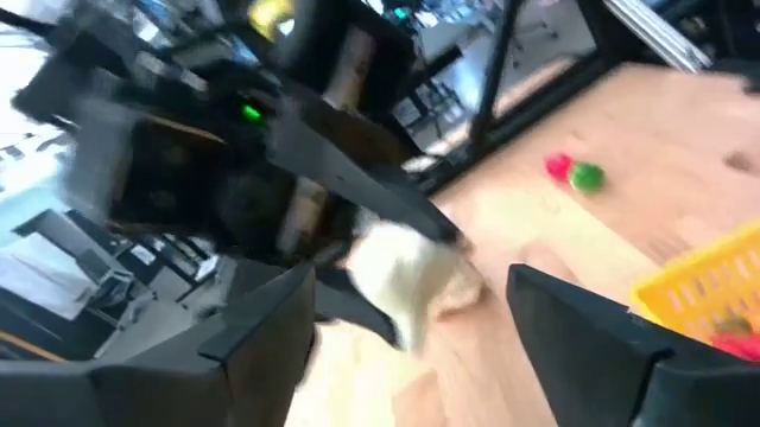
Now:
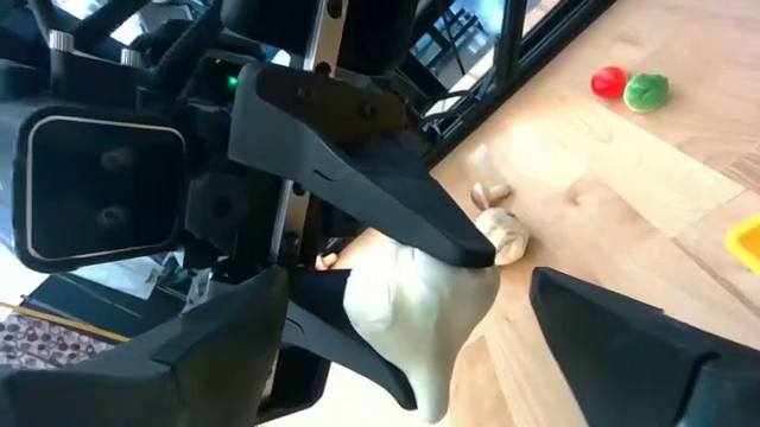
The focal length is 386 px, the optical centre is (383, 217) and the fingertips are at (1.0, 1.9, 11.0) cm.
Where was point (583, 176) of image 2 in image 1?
[533, 239]
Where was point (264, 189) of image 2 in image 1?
[280, 195]
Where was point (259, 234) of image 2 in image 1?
[269, 230]
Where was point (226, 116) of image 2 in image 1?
[262, 134]
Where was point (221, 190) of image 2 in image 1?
[254, 190]
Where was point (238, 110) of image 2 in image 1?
[283, 127]
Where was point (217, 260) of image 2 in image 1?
[231, 247]
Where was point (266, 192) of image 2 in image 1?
[281, 198]
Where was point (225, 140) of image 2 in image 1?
[259, 152]
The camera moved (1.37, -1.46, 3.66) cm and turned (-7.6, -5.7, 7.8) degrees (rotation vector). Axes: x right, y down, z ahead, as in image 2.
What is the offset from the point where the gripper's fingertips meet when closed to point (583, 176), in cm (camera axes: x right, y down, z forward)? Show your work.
Same point in image 1: (533, 239)
Lens distortion: small, but the parallax is too slight for a reliable depth
Depth by eye ≈ 31.7 cm
Right of the camera ≈ 16.6 cm
Down from the camera ≈ -3.4 cm
Offset = (right, down, depth) − fingertips = (16.6, -3.4, 31.7) − (1.0, 1.9, 11.0) = (15.6, -5.3, 20.7) cm
Would closing now pinch that exact spot? no
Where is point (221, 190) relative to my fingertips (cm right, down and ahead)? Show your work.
Same point in image 1: (254, 190)
Lens distortion: small
Without the rotation = (254, 190) rotated by (7.6, 5.7, -7.8) degrees = (288, 155)
Shift in x = 288 − 221 = 67 px
Pixels from centre = 288 − 383 = -95 px
Depth = (focal length × move right − pixels from centre × move ahead) ÷ shift = (386 × 1.37 − (-95) × 3.66) ÷ 67 = (528.82 − (-347.7)) ÷ 67 = 876.52 ÷ 67 = 13.1 cm
Right of the camera = (x − centre x) × depth ÷ focal length = (221 − 383) × 13.1 ÷ 386 = -5.5 cm
Down from the camera = (y − centre y) × depth ÷ focal length = (190 − 217) × 13.1 ÷ 386 = -0.9 cm
Offset = (right, down, depth) − fingertips = (-5.5, -0.9, 13.1) − (1.0, 1.9, 11.0) = (-6.5, -2.8, 2.1) cm
Would closing now pinch that exact spot? no
